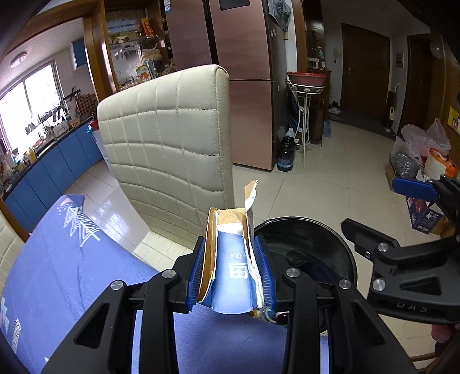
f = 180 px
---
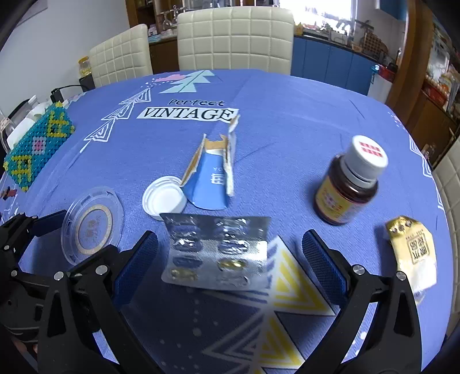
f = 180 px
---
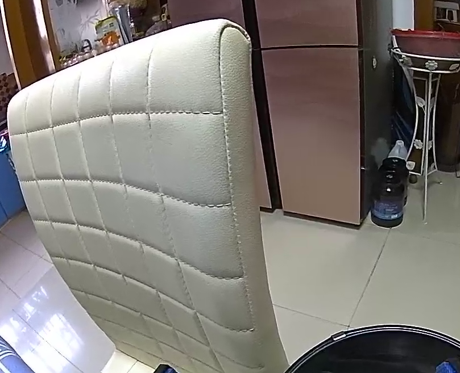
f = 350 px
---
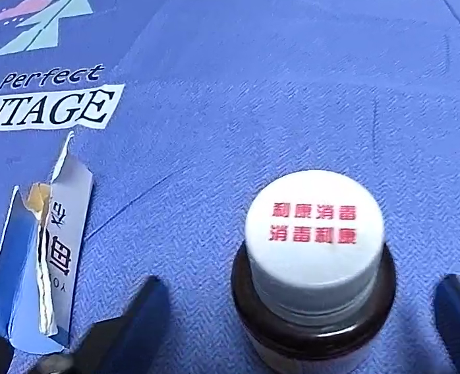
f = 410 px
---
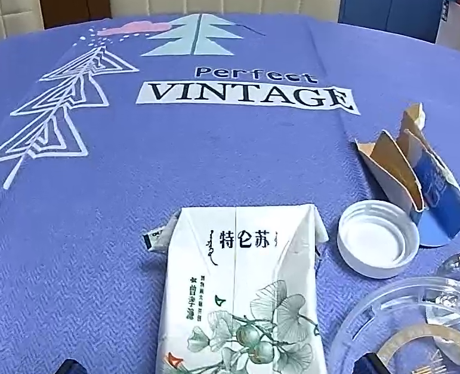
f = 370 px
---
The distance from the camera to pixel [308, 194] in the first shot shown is 1.30 metres.
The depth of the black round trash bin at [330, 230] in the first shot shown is 0.28 metres.
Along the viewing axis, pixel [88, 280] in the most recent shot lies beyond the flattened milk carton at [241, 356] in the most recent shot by 0.06 metres.
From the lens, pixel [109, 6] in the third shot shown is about 1.75 metres away.
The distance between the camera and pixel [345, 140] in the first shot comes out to 1.92 metres.
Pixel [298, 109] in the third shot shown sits 1.35 metres from the camera.
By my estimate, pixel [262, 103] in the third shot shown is 1.43 metres from the camera.
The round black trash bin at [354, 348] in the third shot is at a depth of 0.28 metres.
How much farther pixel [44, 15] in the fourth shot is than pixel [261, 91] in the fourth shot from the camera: 0.14 metres.
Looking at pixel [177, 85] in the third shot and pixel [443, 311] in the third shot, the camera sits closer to pixel [177, 85] in the third shot.
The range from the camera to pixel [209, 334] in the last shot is 0.10 metres.
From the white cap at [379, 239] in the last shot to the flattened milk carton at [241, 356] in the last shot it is 0.10 metres.
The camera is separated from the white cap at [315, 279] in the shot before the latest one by 0.08 metres.
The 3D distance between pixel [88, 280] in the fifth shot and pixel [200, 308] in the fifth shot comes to 0.07 metres.
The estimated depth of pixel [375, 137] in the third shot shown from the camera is 1.42 metres.
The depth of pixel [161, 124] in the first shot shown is 0.27 metres.
